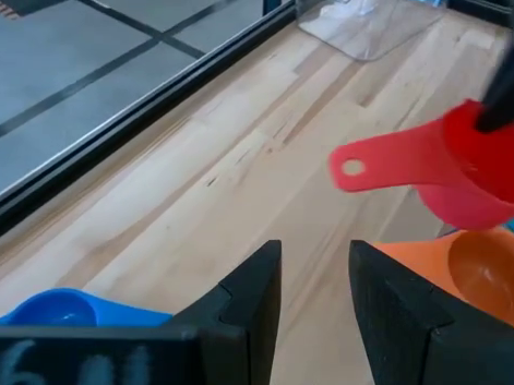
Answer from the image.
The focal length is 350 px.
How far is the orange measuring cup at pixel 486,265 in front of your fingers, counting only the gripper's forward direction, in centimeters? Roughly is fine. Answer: 15 cm
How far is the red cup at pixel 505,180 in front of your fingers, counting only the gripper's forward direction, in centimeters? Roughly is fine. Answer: 12 cm
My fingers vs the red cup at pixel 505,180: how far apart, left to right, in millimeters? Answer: Right: 130 mm
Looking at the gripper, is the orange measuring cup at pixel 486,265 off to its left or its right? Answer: Right
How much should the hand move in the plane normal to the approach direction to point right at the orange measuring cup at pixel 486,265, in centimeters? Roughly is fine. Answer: Right: 15 cm, then down: 9 cm
